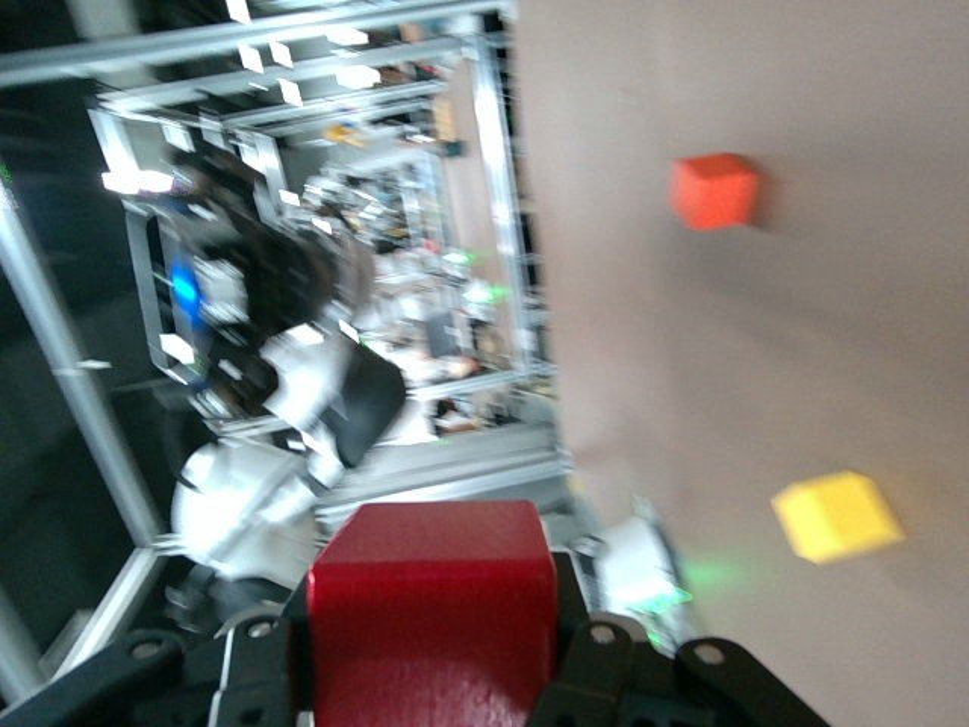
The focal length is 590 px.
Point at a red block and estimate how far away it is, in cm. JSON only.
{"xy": [432, 594], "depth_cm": 11.6}
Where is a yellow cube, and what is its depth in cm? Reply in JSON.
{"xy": [836, 515], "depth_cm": 44.1}
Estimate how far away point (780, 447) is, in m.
0.563
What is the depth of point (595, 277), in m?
1.074
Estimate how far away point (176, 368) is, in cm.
30.2
